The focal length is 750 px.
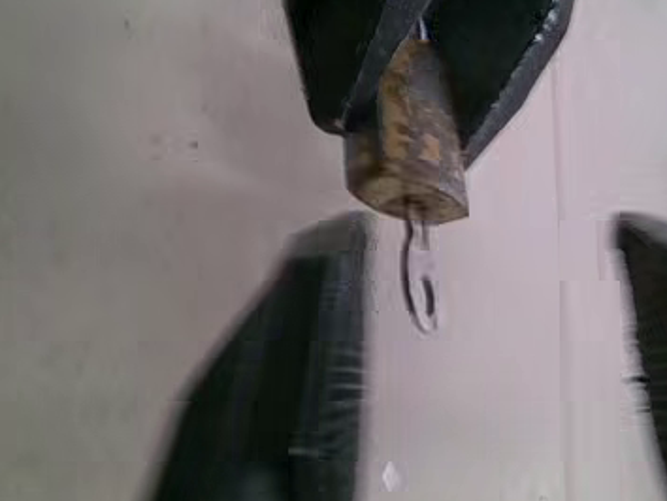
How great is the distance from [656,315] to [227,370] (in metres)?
0.05

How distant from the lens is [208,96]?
149 millimetres

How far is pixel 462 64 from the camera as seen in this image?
0.12 m

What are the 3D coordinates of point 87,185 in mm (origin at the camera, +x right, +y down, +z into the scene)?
(-40, -11, 124)

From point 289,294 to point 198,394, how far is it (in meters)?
0.01

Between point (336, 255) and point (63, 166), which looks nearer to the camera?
point (336, 255)

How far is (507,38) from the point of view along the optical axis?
0.12 metres

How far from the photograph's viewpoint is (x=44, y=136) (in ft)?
0.39

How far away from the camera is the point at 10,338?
110 mm

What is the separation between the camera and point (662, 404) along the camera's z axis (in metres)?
0.09

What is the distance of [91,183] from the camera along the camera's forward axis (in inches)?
4.90

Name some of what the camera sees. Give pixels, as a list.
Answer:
- key (422, 279)

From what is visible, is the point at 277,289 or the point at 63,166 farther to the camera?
the point at 63,166

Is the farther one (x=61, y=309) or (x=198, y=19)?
(x=198, y=19)

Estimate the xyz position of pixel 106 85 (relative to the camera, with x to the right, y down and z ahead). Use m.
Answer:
(-0.040, -0.029, 0.130)

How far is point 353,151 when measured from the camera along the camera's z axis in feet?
0.35

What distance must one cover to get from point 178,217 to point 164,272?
11 mm
